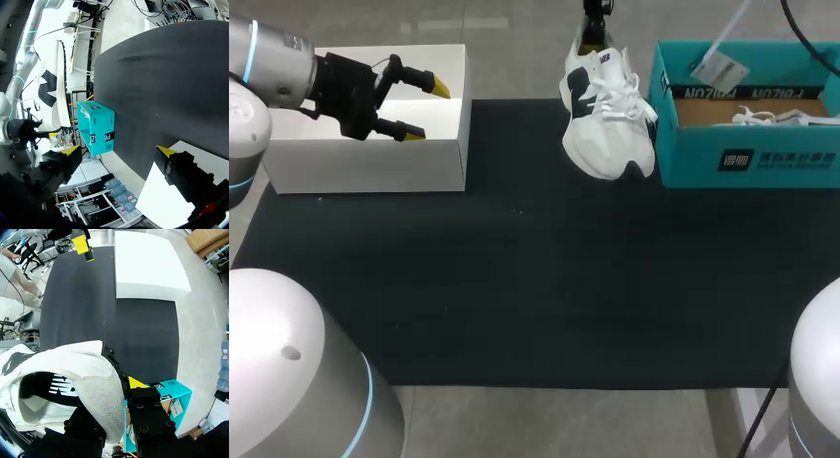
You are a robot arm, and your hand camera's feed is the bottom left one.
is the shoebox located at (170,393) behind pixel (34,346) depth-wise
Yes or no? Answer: no
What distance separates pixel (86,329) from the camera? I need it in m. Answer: Its depth is about 0.425 m.
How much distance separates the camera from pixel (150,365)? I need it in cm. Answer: The camera is 43.5 cm from pixel (150,365).
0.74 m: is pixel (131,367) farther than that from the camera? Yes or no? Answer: no
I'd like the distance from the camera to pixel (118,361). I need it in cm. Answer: About 43.2 cm.
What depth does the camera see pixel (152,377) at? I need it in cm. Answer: I'd estimate 43.8 cm.
